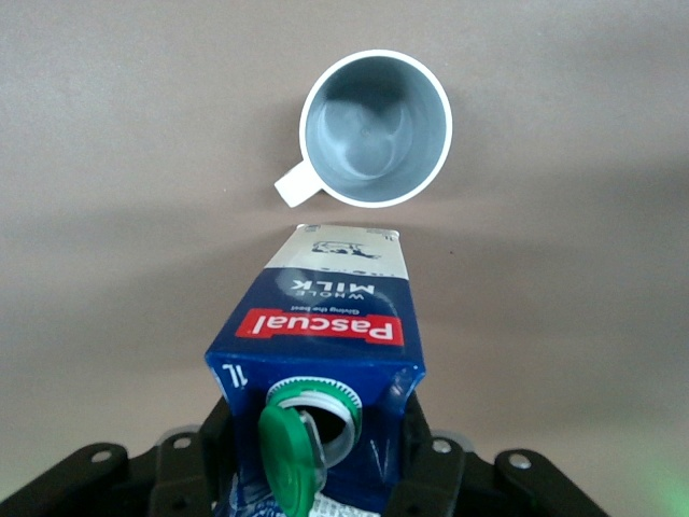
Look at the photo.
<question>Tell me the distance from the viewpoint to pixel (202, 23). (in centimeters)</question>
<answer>28.8 centimeters or so.</answer>
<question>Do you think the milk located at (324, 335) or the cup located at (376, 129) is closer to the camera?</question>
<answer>The milk, I think.</answer>
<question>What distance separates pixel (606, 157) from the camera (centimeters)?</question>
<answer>Maybe 32.1 centimeters.</answer>
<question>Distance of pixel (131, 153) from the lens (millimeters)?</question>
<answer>Somewhere near 313 millimeters.</answer>
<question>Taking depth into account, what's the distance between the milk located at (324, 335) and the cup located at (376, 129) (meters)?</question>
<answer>Roughly 0.216 meters in a straight line.</answer>
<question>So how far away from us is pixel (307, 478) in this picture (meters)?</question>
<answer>About 0.111 meters.</answer>
